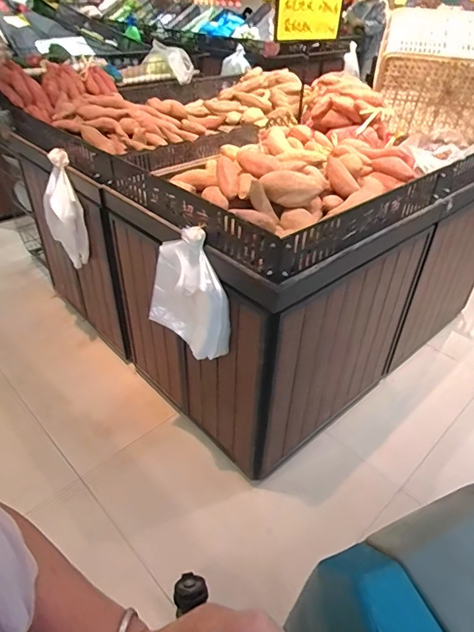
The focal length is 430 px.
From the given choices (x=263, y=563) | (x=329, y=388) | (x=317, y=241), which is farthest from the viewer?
(x=329, y=388)

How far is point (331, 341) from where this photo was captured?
4.785 ft

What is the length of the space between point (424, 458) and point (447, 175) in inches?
39.69

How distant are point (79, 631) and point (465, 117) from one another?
207.5 cm

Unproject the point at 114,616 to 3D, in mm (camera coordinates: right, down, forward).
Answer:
(-97, 239, 345)

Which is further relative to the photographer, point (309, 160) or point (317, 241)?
point (309, 160)

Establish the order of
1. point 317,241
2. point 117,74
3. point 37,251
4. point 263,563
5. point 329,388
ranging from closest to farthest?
point 317,241
point 263,563
point 329,388
point 117,74
point 37,251

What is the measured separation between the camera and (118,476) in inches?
59.40

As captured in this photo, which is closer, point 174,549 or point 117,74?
point 174,549

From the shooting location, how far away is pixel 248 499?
145.2 cm

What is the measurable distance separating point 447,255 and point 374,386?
2.050 feet

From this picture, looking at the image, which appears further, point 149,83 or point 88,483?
point 149,83

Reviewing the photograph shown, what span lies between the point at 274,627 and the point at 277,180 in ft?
3.462

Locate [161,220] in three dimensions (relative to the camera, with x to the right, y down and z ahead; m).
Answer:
(-0.216, -0.272, 1.241)

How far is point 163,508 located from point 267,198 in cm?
103.6

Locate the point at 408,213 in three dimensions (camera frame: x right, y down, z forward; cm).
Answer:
(52.8, -31.5, 133.4)

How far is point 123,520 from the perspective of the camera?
1375mm

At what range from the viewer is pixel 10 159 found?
1879 millimetres

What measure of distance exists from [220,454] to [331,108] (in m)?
1.378

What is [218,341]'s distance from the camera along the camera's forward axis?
121.3 cm

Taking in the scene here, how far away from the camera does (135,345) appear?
1892 millimetres

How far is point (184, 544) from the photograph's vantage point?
133.7 cm

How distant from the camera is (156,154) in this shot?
1.587 metres
